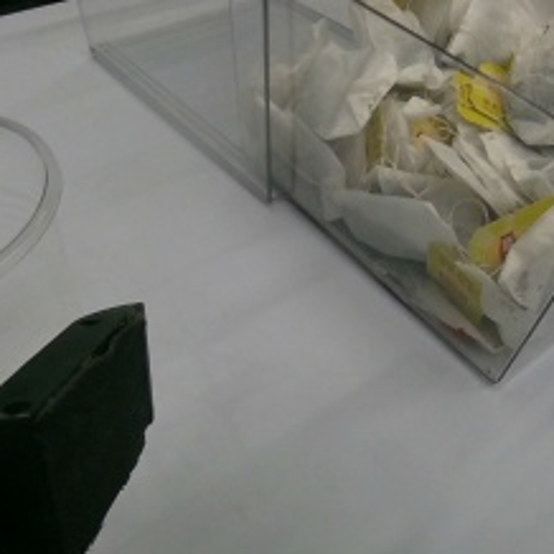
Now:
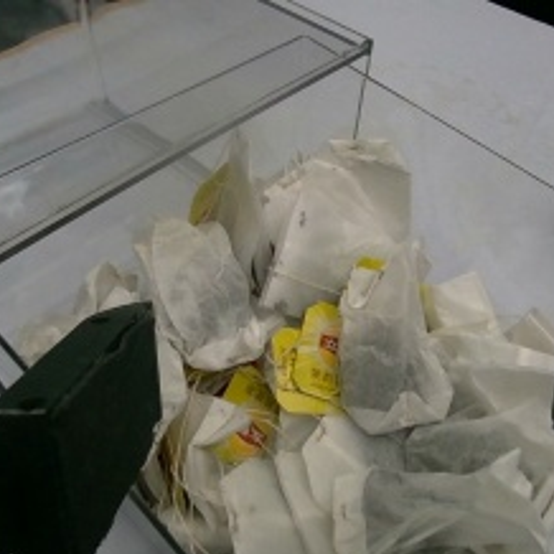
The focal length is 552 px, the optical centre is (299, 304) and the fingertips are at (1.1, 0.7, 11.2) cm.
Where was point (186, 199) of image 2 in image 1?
out of view
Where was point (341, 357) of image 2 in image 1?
[512, 82]
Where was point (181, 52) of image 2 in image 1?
out of view
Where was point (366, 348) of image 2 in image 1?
[534, 74]
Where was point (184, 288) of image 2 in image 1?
[386, 37]
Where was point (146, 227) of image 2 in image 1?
out of view
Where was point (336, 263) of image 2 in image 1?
[504, 39]
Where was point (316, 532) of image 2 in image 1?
[494, 177]
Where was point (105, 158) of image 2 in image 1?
out of view
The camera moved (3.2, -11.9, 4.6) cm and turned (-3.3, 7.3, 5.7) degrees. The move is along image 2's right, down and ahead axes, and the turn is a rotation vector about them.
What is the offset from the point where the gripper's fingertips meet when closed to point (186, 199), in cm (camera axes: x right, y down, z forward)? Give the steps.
Match in image 1: out of view, so can't triangulate
Estimated depth ≈ 17.9 cm
Right of the camera = (x − centre x) × depth ÷ focal length = (186 − 299) × 17.9 ÷ 552 = -3.7 cm
Down from the camera = (y − centre y) × depth ÷ focal length = (199 − 304) × 17.9 ÷ 552 = -3.4 cm
Offset = (right, down, depth) − fingertips = (-3.7, -3.4, 17.9) − (1.1, 0.7, 11.2) = (-4.8, -4.1, 6.7) cm
Between the fingers? no
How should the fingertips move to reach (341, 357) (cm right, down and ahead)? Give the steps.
Match in image 1: (512, 82)
Lens distortion: small
Corrected for the turn = (512, 82) rotated by (3.3, -7.3, -5.7) degrees = (415, 37)
Parallax in y = 37 − 357 = -320 px
Pixels from centre = 37 − 304 = -267 px
Depth = (focal length × move down − pixels from centre × move ahead) ÷ parallax = (552 × (-11.9) − (-267) × 4.6) ÷ (-320) = (-6568.8 − (-1228.2)) ÷ (-320) = -5340.6 ÷ (-320) = 16.7 cm
Right of the camera = (x − centre x) × depth ÷ focal length = (341 − 299) × 16.7 ÷ 552 = 1.3 cm
Down from the camera = (y − centre y) × depth ÷ focal length = (357 − 304) × 16.7 ÷ 552 = 1.6 cm
Offset = (right, down, depth) − fingertips = (1.3, 1.6, 16.7) − (1.1, 0.7, 11.2) = (0.2, 0.9, 5.5) cm
Between the fingers? no
